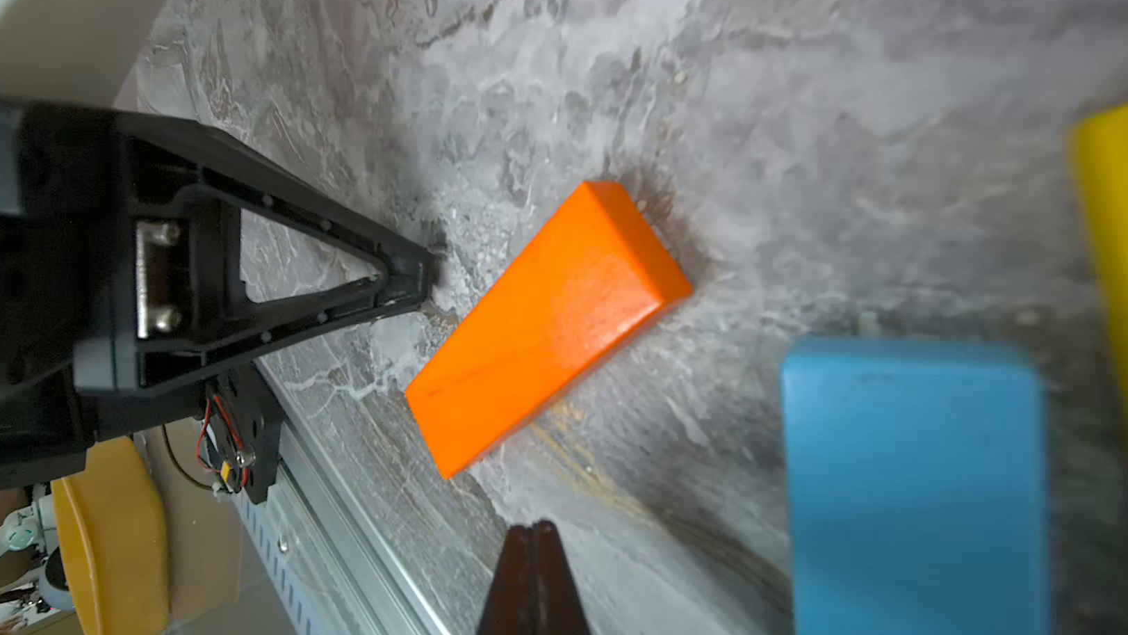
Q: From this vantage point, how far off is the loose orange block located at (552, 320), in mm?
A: Roughly 103 mm
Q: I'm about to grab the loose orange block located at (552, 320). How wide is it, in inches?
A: Roughly 1.1 in
